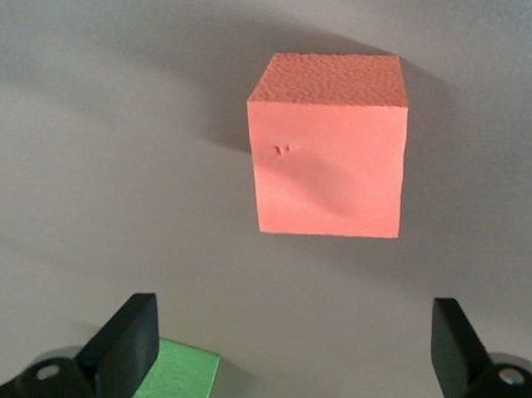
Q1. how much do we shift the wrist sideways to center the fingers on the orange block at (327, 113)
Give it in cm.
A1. Right: 1.1 cm.

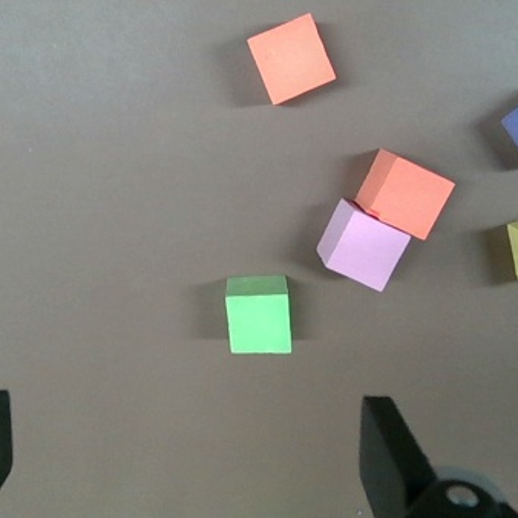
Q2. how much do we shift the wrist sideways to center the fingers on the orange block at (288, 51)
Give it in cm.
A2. Right: 6.7 cm.

